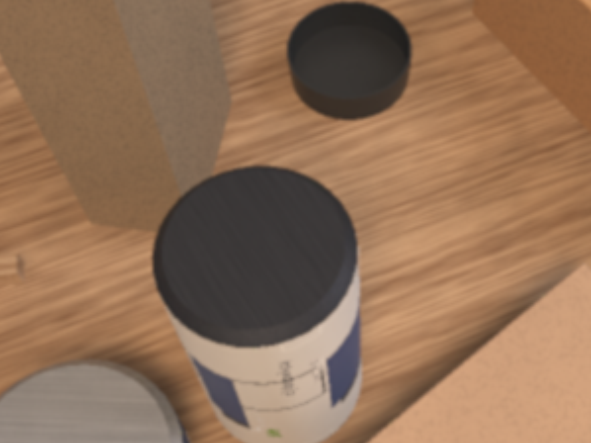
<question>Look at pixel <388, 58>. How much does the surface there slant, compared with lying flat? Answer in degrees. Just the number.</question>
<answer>0</answer>
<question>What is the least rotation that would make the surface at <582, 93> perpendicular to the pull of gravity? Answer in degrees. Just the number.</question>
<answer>90</answer>
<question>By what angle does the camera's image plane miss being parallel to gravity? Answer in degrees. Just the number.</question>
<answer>59</answer>
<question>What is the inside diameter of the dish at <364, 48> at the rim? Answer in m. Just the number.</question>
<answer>0.061</answer>
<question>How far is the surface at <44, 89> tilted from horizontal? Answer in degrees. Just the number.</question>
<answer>90</answer>
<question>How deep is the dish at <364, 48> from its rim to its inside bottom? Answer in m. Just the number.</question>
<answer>0.016</answer>
